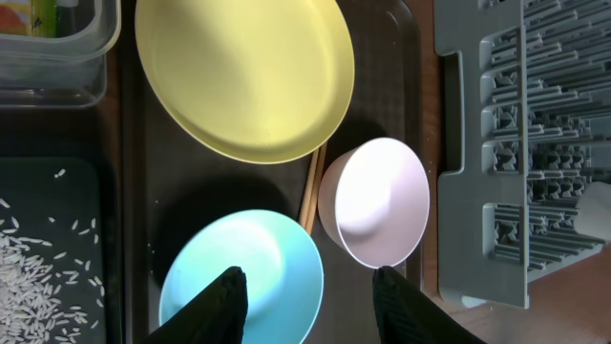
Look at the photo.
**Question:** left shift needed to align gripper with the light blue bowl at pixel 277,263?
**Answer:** Yes

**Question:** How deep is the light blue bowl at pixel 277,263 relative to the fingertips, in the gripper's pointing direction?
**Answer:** 13.9 cm

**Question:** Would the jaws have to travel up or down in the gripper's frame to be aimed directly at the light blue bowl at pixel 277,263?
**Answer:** Down

